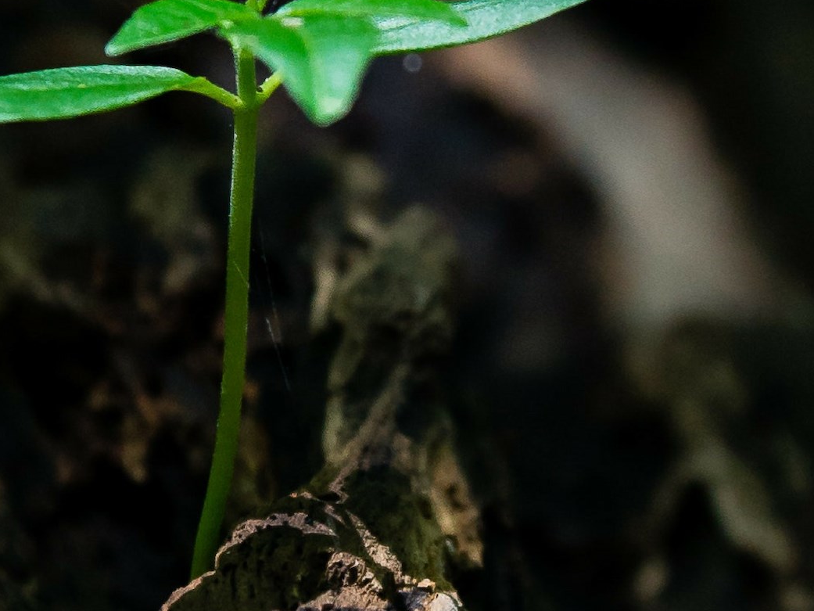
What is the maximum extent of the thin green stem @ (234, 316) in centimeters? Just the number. 4.5
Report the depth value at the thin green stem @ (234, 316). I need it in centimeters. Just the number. 13.8
